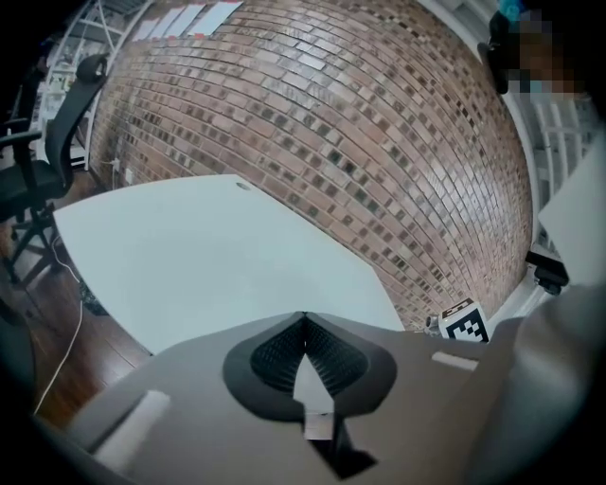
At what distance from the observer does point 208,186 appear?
1.129 feet

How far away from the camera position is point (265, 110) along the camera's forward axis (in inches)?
17.56

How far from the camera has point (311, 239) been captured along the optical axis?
1.634ft

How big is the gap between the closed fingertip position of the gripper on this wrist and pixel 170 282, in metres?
0.158

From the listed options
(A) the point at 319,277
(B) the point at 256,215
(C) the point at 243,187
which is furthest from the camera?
(C) the point at 243,187

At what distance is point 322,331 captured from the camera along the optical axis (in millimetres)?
84

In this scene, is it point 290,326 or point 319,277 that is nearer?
point 290,326

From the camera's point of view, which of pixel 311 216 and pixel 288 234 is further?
pixel 311 216

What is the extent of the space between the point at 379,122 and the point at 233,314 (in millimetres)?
751

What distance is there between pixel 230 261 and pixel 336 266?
0.326 m

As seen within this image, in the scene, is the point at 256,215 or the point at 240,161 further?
the point at 240,161

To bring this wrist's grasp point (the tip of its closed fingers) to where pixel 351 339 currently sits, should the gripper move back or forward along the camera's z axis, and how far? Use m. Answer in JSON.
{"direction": "back", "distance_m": 0.045}

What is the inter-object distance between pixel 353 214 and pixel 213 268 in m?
0.582

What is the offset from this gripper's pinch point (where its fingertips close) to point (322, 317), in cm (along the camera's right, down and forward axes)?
(0.8, 0.5, -1.0)

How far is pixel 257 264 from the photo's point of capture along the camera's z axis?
0.801 feet

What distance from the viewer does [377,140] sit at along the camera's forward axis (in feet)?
1.546

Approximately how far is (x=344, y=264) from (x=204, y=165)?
0.748 meters

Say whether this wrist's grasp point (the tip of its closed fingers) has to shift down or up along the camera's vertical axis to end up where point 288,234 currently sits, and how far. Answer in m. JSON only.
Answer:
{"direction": "up", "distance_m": 0.073}

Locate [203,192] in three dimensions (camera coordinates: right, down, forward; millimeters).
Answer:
(-245, -121, 305)

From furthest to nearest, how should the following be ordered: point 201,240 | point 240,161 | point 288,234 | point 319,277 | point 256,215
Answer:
point 240,161, point 288,234, point 256,215, point 319,277, point 201,240

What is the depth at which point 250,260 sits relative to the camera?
0.792ft

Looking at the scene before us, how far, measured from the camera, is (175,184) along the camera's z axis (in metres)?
0.256

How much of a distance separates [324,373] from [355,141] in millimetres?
667

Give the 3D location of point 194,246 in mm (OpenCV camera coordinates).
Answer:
(-160, 8, 185)

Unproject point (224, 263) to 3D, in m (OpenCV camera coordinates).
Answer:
(-0.117, 0.035, 0.201)

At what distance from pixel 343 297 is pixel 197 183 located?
48.1 cm

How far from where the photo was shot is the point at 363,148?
0.491 meters
